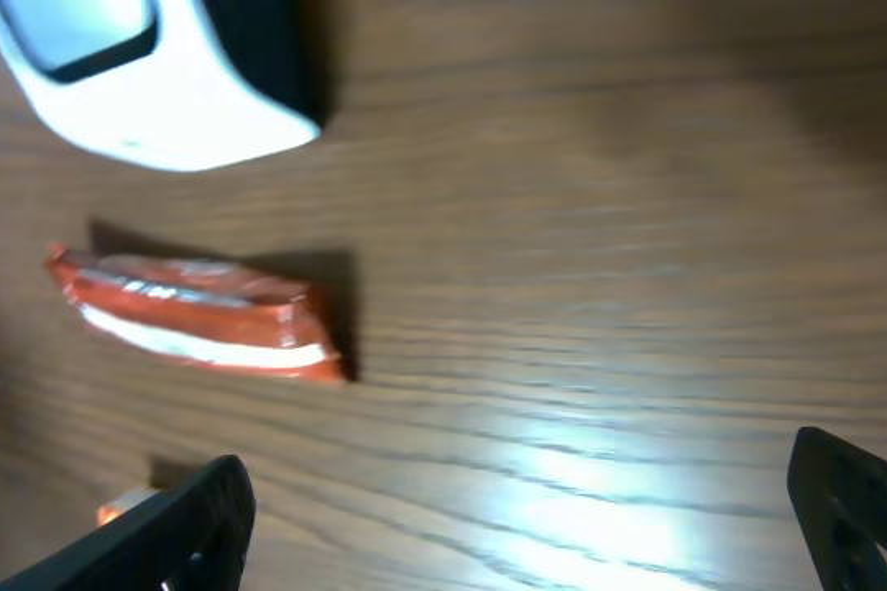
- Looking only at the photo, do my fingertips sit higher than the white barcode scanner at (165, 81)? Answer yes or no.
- no
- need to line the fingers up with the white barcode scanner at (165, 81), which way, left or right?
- left
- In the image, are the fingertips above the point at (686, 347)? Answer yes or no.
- no
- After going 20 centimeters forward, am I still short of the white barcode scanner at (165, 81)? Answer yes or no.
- no
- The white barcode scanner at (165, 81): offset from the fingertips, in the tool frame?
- left 10.6 centimeters / up 6.3 centimeters / forward 10.3 centimeters
